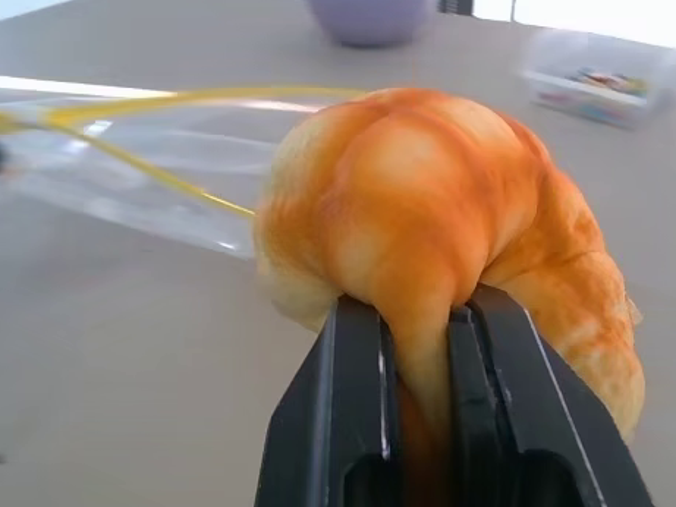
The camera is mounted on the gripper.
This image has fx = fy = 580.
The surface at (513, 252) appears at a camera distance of 0.101 meters.
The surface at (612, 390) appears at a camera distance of 0.100 meters.
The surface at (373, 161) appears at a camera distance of 0.081 meters.
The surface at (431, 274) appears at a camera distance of 0.073 meters.
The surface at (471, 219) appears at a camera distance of 0.081 meters.
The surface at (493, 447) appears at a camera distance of 0.060 meters.
